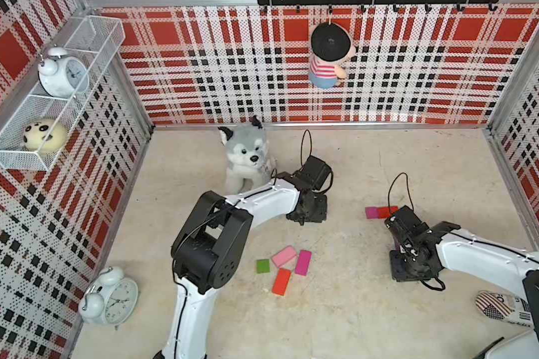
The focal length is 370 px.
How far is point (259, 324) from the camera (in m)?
0.841
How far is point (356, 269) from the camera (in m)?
0.924
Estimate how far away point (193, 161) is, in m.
1.149
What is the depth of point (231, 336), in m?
0.819
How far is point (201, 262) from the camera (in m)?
0.550
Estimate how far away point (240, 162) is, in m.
0.954
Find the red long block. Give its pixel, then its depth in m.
(283, 277), 0.901 m
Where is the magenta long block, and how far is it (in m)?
(303, 261), 0.934 m
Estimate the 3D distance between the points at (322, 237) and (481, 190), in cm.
49.6
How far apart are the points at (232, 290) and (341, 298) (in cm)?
26.5
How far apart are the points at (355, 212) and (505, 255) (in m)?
0.520
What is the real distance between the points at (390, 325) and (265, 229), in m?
0.391
